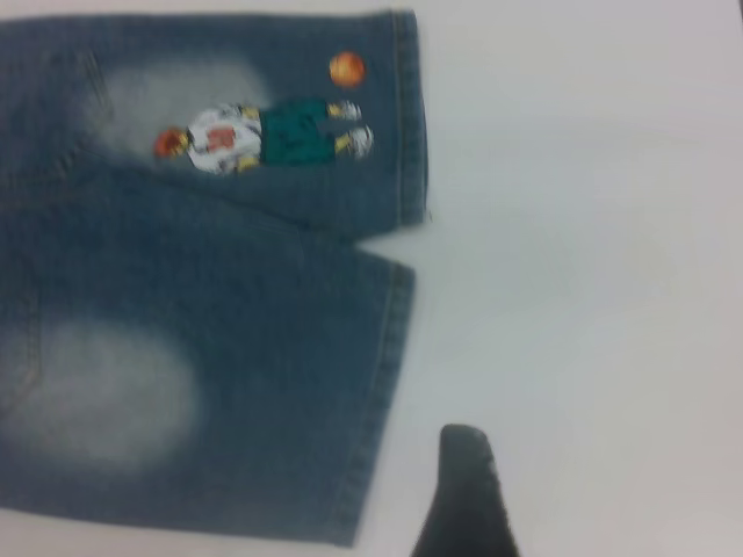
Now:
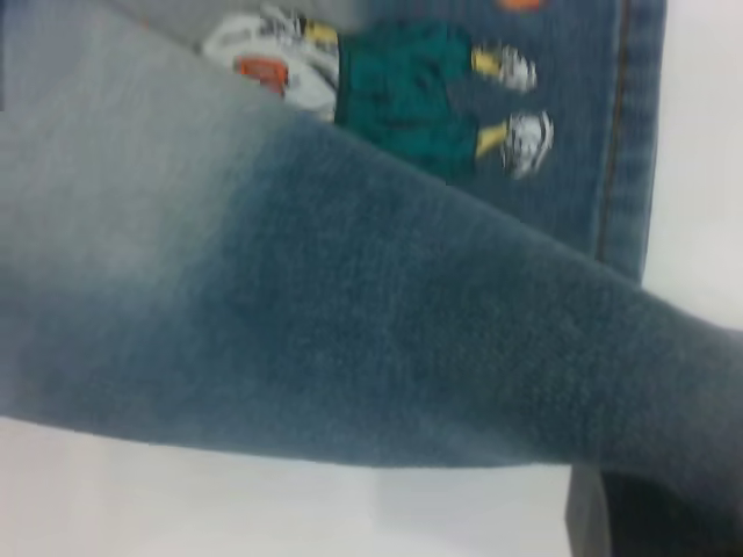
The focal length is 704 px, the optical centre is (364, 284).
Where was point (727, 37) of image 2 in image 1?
[475, 62]
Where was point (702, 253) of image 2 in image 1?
[480, 165]
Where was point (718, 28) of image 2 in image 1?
[469, 59]
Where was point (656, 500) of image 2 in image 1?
on the gripper
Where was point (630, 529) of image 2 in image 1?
on the gripper
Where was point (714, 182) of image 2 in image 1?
[480, 130]
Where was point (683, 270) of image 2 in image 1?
[470, 176]
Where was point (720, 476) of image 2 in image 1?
on the gripper
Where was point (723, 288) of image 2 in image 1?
[494, 180]
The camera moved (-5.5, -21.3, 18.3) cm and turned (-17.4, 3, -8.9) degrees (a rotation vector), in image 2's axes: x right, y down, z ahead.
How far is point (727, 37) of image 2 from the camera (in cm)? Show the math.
Match in image 1: (475, 62)
Lens distortion: small
Corrected for the turn = (475, 62) rotated by (17.4, -3, 8.9) degrees = (508, -181)
Disparity in x = 508 - 727 = -219 px
Pixels from centre = 508 - 364 = 144 px
Depth = (focal length × move right - pixels from centre × move ahead) / disparity = (704 × (-5.5) - 144 × 18.3) / (-219) = (-3872 - 2635.2) / (-219) = -6507.2 / (-219) = 29.7 cm
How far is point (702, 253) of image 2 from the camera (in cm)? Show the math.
Match in image 1: (480, 165)
Lens distortion: small
Corrected for the turn = (480, 165) rotated by (17.4, -3, 8.9) degrees = (488, -52)
Disparity in y = -52 - 253 = -305 px
Pixels from centre = -52 - 284 = -336 px
Depth = (focal length × move down - pixels from centre × move ahead) / disparity = (704 × (-21.3) - (-336) × 18.3) / (-305) = (-14995.2 - (-6148.8)) / (-305) = -8846.4 / (-305) = 29.0 cm
